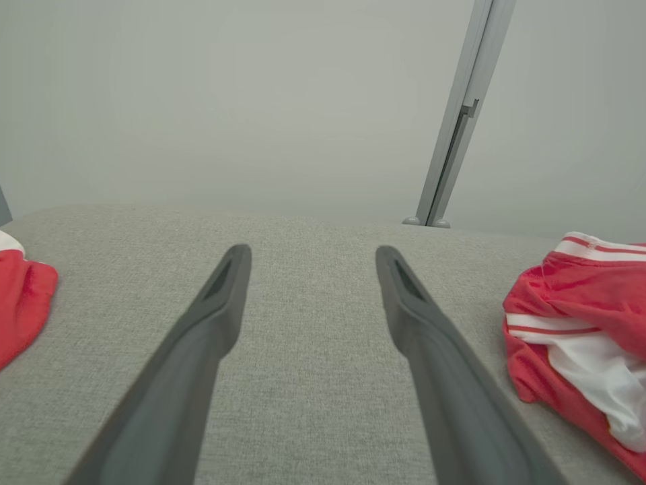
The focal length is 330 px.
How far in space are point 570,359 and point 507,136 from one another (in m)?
0.586

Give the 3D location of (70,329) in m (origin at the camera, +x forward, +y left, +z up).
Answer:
(0.236, 0.184, -0.064)

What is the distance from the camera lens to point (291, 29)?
56.6cm

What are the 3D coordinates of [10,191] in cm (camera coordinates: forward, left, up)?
(73.4, 72.8, 11.8)

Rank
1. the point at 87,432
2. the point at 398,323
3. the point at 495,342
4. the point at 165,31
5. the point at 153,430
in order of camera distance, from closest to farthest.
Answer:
the point at 153,430, the point at 398,323, the point at 87,432, the point at 495,342, the point at 165,31

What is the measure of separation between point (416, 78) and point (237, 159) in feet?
1.278

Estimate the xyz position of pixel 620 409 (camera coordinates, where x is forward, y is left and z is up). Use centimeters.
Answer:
(17.0, -16.0, -9.0)

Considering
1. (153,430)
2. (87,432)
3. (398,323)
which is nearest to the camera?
(153,430)

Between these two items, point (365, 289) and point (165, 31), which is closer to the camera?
point (365, 289)

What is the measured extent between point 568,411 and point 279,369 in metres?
0.182

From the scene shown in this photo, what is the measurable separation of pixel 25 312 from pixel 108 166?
57.1cm

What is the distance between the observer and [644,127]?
25.07 inches

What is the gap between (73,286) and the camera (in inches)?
10.88

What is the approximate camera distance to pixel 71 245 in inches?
13.13

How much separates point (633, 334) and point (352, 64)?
57.8cm

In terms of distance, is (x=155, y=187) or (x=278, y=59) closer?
(x=278, y=59)

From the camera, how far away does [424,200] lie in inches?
29.13

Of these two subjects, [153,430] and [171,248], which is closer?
[153,430]

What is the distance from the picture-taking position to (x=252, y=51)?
58.4 centimetres

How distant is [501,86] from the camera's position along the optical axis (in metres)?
0.609

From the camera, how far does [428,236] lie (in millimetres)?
420

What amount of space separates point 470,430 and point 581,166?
84.6 cm

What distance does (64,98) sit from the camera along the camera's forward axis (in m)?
0.626
